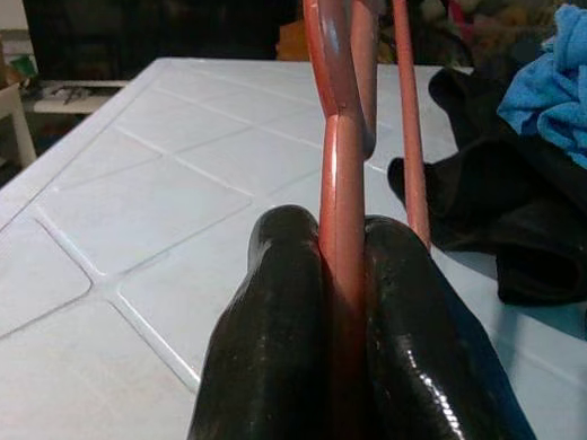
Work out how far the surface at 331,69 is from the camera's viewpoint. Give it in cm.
Roughly 9.0 cm.
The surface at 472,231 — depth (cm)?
Roughly 25.0 cm.
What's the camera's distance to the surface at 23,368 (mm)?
Roughly 172 mm.
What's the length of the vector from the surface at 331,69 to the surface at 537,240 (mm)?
Roughly 173 mm.
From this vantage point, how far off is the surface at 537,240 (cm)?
Roughly 21.8 cm.
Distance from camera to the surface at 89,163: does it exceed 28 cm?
Yes.
